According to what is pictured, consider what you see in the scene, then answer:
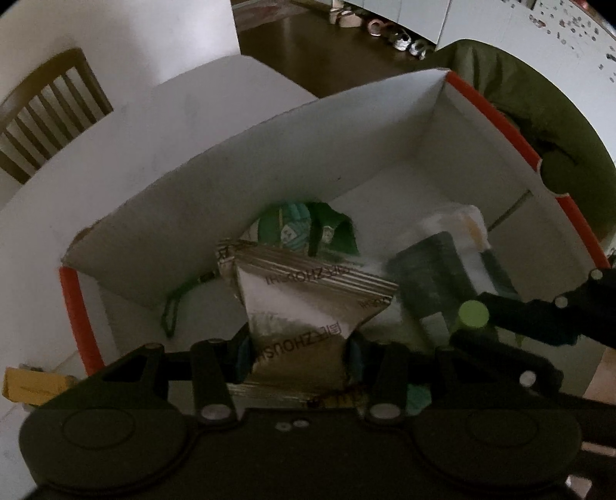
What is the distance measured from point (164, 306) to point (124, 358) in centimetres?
12.9

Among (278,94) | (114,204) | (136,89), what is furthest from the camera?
(136,89)

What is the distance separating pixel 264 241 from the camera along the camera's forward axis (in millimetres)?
172

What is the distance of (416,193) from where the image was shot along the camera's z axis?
0.23m

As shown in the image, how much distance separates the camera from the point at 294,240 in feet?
0.56

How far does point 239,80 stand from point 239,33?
6.503ft

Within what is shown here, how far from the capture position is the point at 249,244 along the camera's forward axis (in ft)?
0.45

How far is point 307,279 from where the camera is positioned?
13.6cm

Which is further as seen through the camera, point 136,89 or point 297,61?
point 297,61

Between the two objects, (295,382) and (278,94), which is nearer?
(295,382)

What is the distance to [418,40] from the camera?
1312 millimetres

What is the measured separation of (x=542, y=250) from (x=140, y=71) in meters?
1.17

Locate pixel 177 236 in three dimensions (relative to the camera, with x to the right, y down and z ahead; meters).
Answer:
(-0.073, -0.015, 0.156)

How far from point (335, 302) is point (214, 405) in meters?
0.08

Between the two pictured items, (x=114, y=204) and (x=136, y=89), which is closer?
(x=114, y=204)

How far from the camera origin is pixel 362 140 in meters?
0.18

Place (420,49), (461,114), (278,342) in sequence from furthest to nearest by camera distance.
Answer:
(420,49) → (461,114) → (278,342)

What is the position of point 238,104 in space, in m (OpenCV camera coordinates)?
(-0.071, -0.175, 0.279)

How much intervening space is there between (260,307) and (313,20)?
2394mm

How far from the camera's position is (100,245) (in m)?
0.12

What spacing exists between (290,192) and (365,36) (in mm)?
2094

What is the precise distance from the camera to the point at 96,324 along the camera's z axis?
0.363 ft

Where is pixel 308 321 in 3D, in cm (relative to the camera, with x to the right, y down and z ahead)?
(0.3, 2.7, 13.0)
